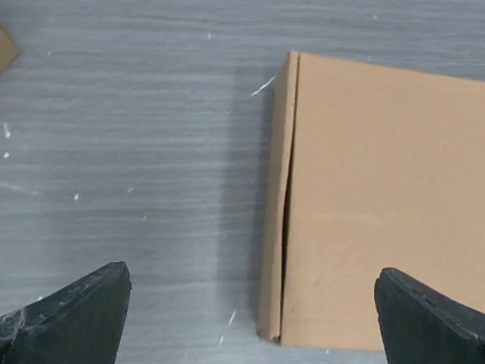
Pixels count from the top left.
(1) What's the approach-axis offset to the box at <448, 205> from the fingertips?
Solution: About 105 mm
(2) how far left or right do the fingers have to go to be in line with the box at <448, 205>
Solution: Right 125 mm
